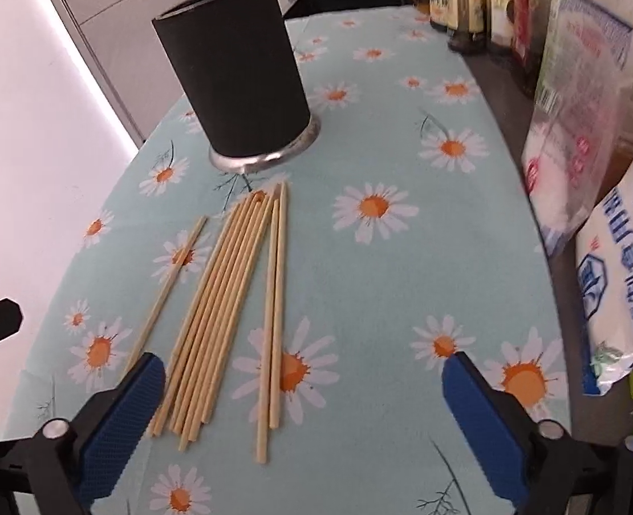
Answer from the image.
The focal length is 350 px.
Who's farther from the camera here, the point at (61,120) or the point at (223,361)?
That's the point at (61,120).
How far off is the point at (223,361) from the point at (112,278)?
~0.148 meters
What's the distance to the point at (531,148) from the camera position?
I'd say 0.223 meters.
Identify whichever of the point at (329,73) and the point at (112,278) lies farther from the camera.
The point at (329,73).
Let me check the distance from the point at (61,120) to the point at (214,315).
1.551 meters or so.
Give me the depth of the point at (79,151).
That's 1.292 meters.
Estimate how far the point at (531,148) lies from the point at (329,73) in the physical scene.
~0.281 meters
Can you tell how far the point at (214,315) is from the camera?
Maybe 0.225 meters.
